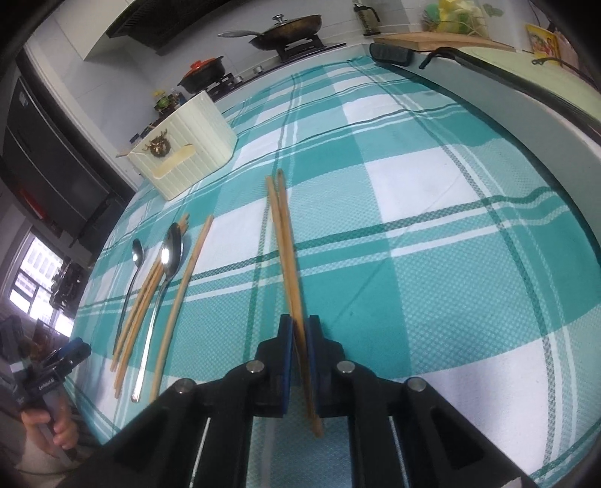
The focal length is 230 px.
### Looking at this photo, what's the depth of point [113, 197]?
32.9 in

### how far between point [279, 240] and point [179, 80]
55.7 in

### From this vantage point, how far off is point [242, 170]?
11.2 in

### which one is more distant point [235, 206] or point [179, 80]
point [179, 80]

